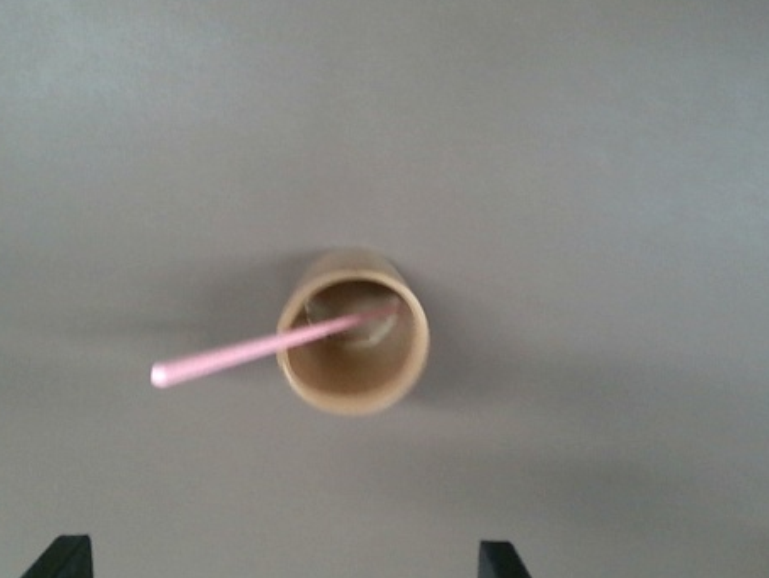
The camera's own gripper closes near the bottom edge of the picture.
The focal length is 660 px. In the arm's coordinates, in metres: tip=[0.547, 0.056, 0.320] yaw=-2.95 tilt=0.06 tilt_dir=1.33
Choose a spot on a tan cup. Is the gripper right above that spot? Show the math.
Tan cup: at (351, 373)
Where the gripper would land: (326, 323)
Gap right in the picture ≈ 0.018 m
Gap up in the picture ≈ -0.019 m
Picture right, in the arm's axes = (cos(yaw), sin(yaw)) = (cos(-2.95), sin(-2.95)) = (-0.982, -0.190)
Picture up, in the arm's axes = (-sin(yaw), cos(yaw)) = (0.190, -0.982)
Move = gap right · picture right + gap up · picture up = 0.018 · (-0.982, -0.190) + (-0.019) · (0.190, -0.982) = (-0.021, 0.015) m
New position = tip + move = (0.547, 0.056) + (-0.021, 0.015) = (0.526, 0.071) m
Distance to move = √((-0.021)² + 0.015²) = 0.026 m
Lined up (within 0.02 m)? 0.026 ≥ 0.02, so no
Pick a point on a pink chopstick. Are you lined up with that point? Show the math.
Pink chopstick: at (197, 365)
Where the gripper would land: (326, 323)
Gap right in the picture ≈ -0.051 m
Gap up in the picture ≈ 0.018 m, after correcting for the viewing angle (in raw pixels, the point is below the landing spot)
Picture right, in the arm's axes = (cos(yaw), sin(yaw)) = (cos(-2.95), sin(-2.95)) = (-0.982, -0.190)
Picture up, in the arm's axes = (-sin(yaw), cos(yaw)) = (0.190, -0.982)
Move = gap right · picture right + gap up · picture up = -0.051 · (-0.982, -0.190) + 0.018 · (0.190, -0.982) = (0.054, -0.008) m
New position = tip + move = (0.547, 0.056) + (0.054, -0.008) = (0.601, 0.048) m
Distance to move = √(0.054² + (-0.008)²) = 0.055 m
Lined up (within 0.02 m)? 0.055 ≥ 0.02, so no
